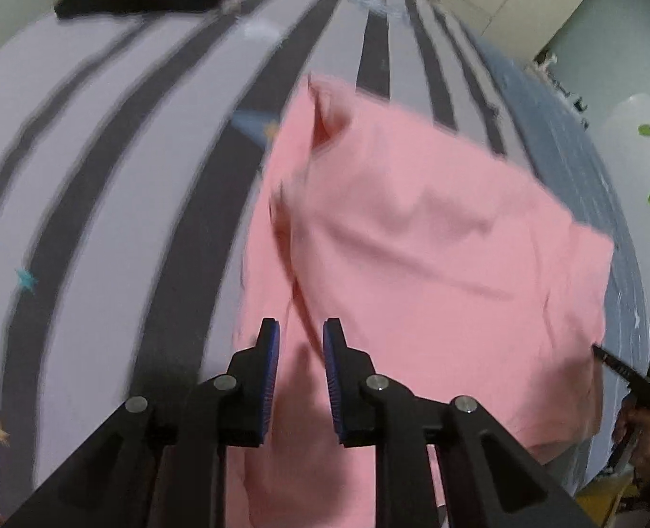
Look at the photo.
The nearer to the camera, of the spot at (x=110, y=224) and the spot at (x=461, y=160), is the spot at (x=110, y=224).
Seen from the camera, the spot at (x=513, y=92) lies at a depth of 51.9 centimetres.
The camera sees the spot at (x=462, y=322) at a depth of 18.9 centimetres.
